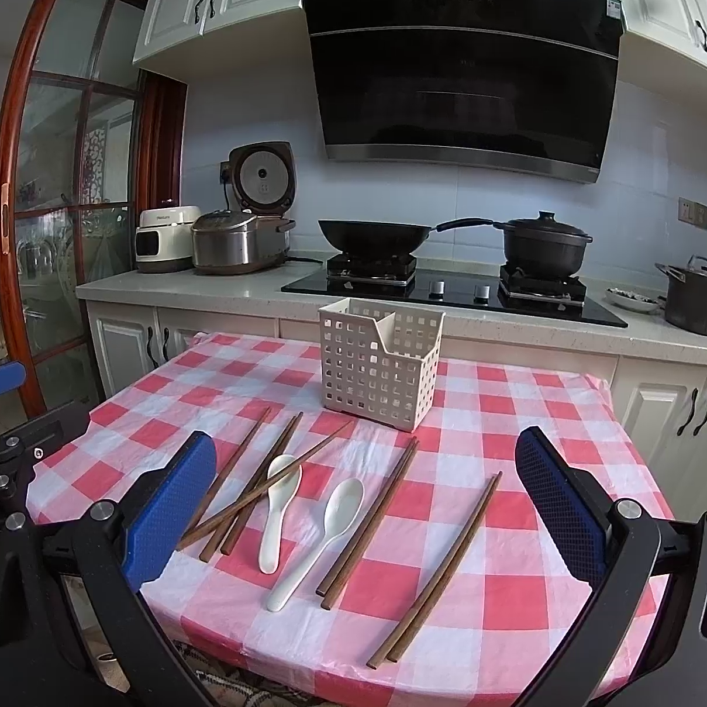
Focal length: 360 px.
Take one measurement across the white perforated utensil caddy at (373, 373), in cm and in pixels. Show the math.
Actual size ~ 16.1 cm
Edges: (367, 417), (383, 304)
Size in pixels = sqrt((383 - 367)**2 + (417 - 304)**2) = 114 px
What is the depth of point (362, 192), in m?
1.204
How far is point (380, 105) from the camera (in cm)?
93.3
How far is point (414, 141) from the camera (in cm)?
100.2
